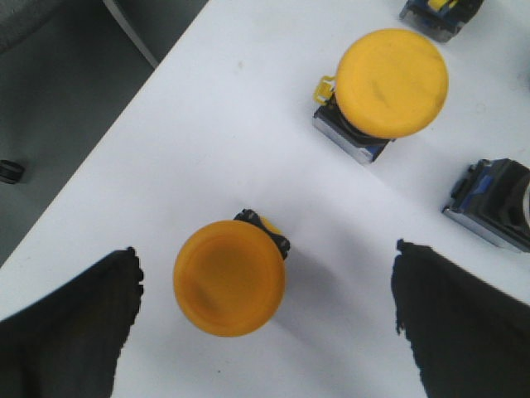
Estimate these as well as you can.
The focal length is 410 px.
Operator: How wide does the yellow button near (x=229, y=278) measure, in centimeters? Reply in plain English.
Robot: The true width of the yellow button near (x=229, y=278) is 3.8 centimeters.
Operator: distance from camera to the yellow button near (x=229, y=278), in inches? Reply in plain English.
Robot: The camera sees the yellow button near (x=229, y=278) at a depth of 5.3 inches.
